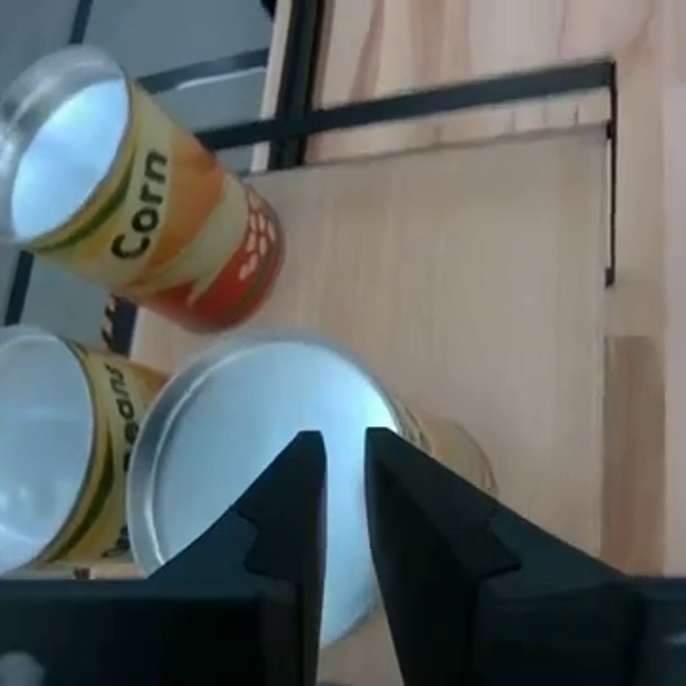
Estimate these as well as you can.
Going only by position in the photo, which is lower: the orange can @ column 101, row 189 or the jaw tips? the jaw tips
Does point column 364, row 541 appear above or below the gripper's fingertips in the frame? below
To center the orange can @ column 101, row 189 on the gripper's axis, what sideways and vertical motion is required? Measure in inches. left 2.5 inches and up 1.5 inches
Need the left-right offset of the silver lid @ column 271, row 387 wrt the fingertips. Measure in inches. left 0.5 inches
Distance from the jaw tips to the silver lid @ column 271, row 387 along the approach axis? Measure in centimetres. roughly 2.4 centimetres
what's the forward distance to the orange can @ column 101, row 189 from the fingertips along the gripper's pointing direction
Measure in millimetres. roughly 84 millimetres
